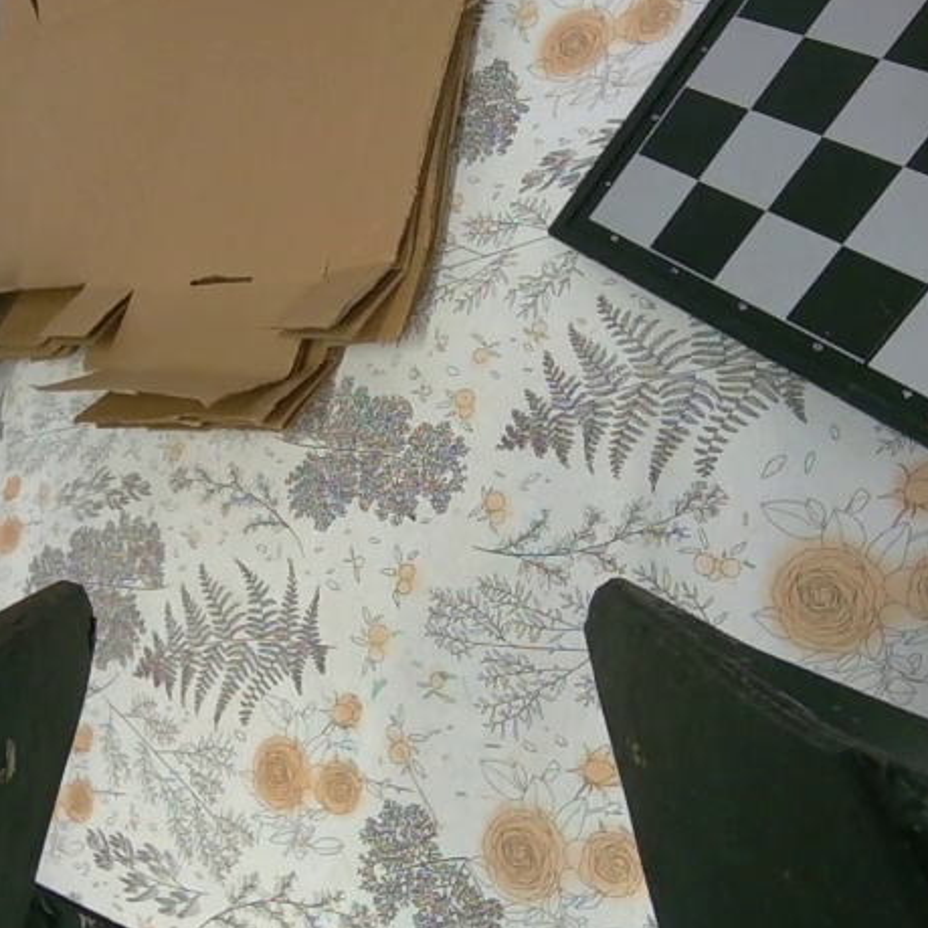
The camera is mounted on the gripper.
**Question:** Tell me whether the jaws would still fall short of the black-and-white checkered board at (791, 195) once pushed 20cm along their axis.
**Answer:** yes

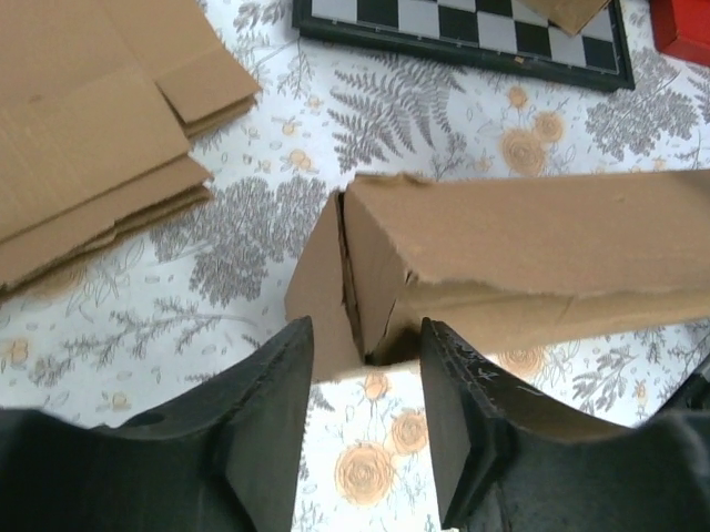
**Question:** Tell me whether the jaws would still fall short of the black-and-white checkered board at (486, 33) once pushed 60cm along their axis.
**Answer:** no

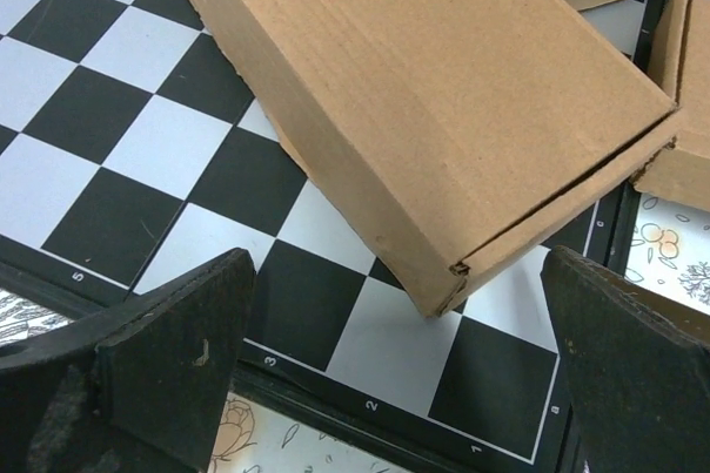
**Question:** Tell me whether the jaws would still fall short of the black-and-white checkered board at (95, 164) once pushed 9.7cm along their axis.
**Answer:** no

